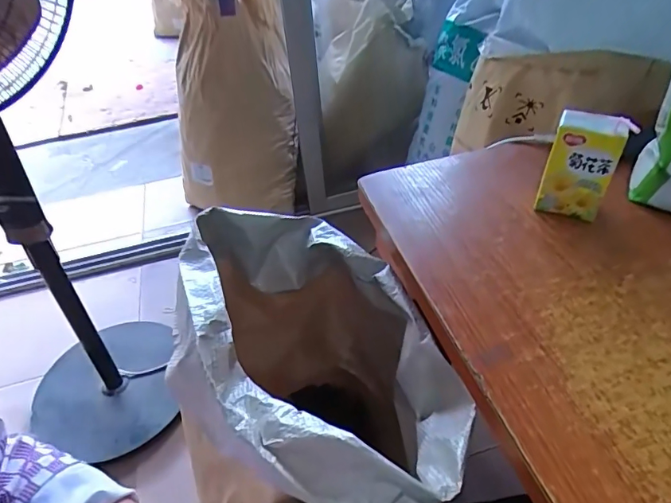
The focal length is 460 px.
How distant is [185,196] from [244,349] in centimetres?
91.9

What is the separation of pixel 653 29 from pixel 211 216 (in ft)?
2.402

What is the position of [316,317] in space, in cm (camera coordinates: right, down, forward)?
(-3.1, 10.5, 73.4)

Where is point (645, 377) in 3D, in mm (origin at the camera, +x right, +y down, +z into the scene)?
(255, 104, 379)

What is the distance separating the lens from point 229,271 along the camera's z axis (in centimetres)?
66.3

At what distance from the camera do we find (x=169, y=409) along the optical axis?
102.1cm

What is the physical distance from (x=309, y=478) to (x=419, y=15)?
1168mm

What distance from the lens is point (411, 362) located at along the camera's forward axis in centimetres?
51.3

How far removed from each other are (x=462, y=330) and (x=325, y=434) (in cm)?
15.6

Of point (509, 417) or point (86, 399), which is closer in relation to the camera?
point (509, 417)

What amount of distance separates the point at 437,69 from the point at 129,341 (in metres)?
1.021

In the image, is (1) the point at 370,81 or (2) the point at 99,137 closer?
(1) the point at 370,81

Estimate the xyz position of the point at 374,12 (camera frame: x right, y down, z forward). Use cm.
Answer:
(9.5, -58.5, 112.6)

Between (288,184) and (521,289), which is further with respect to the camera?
(288,184)

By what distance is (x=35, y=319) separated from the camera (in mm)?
1325

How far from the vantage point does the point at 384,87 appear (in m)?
1.341

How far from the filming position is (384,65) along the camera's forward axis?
1275mm

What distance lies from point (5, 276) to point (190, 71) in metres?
0.793

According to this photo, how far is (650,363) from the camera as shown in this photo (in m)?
0.388

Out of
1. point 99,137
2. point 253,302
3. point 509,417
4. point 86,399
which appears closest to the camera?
point 509,417

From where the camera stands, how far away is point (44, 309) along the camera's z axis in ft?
4.348

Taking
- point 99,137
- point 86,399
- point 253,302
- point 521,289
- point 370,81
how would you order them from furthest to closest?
point 99,137 → point 370,81 → point 86,399 → point 253,302 → point 521,289

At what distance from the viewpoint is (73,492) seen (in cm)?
28.6
